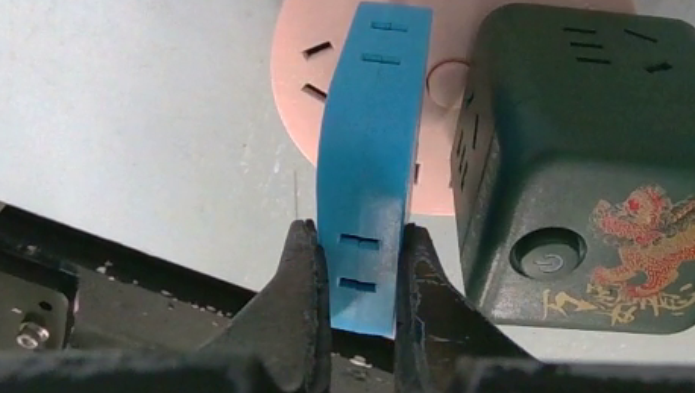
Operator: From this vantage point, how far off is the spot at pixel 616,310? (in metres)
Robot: Maybe 0.140 m.
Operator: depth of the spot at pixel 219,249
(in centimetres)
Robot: It's roughly 28.0 cm from the lens.
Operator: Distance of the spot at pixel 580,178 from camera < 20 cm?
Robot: yes
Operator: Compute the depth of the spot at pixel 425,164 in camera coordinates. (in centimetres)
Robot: 18.6 cm from the camera.
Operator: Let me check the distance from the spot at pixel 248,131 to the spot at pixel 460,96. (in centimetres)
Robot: About 9.2 cm.
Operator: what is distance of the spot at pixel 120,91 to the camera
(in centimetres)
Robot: Depth: 23.3 cm.
